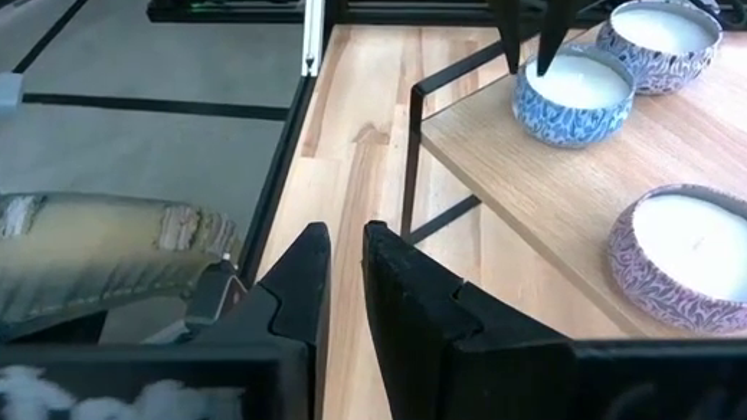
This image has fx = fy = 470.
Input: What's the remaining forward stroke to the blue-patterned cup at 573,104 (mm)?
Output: around 150mm
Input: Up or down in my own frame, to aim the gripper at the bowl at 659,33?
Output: up
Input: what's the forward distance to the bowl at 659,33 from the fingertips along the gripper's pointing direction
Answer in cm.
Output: around 19.6cm
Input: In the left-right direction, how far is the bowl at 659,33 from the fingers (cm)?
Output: 20.0cm right
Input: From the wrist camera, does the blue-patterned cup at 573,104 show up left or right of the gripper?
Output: right
